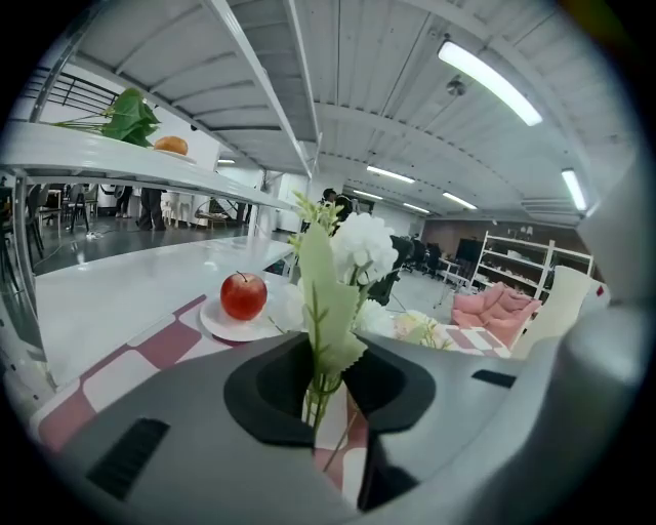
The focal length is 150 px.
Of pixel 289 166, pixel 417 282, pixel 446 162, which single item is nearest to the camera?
pixel 289 166

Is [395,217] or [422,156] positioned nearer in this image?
[422,156]

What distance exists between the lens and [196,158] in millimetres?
2520

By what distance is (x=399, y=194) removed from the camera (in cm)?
501.9

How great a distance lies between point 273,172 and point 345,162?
3.257 m

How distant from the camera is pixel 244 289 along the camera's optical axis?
22.7cm

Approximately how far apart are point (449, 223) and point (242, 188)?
6.501m

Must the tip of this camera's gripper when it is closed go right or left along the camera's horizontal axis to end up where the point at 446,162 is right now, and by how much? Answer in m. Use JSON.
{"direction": "right", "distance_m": 2.583}

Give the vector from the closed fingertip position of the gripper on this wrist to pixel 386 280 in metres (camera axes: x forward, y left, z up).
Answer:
(1.152, -0.513, -0.151)

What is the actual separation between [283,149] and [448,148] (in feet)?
9.665

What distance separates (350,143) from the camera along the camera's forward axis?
3.079 m

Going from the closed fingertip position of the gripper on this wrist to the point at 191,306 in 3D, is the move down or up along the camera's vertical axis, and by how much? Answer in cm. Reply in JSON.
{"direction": "down", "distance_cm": 3.9}

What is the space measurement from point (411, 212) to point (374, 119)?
3.936 meters

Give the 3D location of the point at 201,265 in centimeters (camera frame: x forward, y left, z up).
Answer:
(62.3, 59.5, -4.1)

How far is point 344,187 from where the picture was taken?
16.403 ft

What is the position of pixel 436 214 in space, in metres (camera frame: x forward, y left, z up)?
(5.108, -4.233, 1.605)

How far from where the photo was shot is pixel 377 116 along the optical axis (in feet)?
6.337

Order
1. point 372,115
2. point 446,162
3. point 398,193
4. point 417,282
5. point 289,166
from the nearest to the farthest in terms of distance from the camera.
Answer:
point 289,166 → point 372,115 → point 446,162 → point 417,282 → point 398,193

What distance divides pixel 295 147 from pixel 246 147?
1.537 feet

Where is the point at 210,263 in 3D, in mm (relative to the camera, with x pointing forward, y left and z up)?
(680, 585, -33)

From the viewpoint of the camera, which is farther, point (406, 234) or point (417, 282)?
point (406, 234)

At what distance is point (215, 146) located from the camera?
252.2 centimetres

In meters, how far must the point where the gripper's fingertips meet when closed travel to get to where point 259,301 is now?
0.184

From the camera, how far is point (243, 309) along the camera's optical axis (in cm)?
22.6

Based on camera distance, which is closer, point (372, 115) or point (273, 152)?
point (273, 152)

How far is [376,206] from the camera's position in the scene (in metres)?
5.040

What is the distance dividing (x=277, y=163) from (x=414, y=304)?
286.7cm
